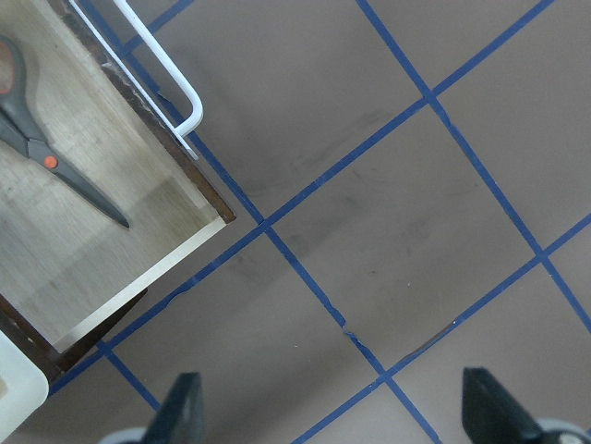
the move, not forward, that aims the claw at the scissors? 237mm to the left; 113mm up
Give the depth of the scissors relative to the camera. about 345mm
